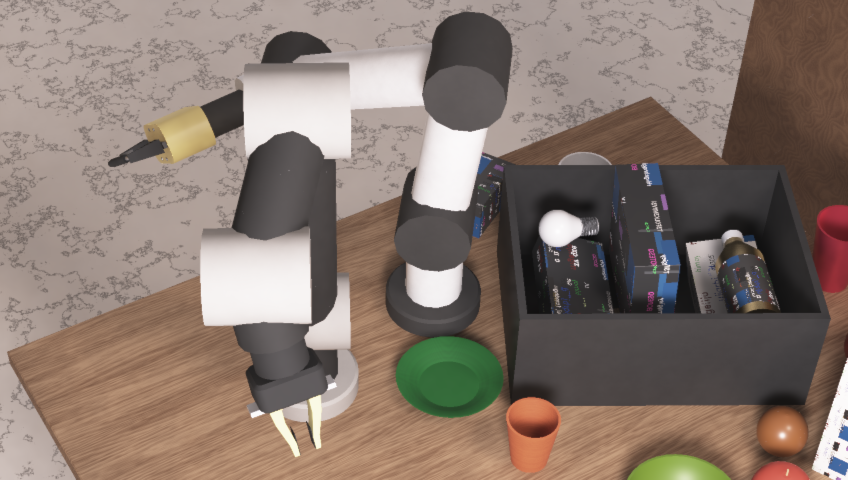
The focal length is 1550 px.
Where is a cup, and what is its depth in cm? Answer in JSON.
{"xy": [832, 248], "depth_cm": 219.0}
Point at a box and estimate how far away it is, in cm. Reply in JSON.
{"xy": [571, 278], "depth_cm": 210.8}
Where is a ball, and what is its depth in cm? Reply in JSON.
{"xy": [782, 431], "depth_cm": 199.1}
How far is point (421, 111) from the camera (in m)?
3.889
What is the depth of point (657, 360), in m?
2.029
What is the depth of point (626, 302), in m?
2.095
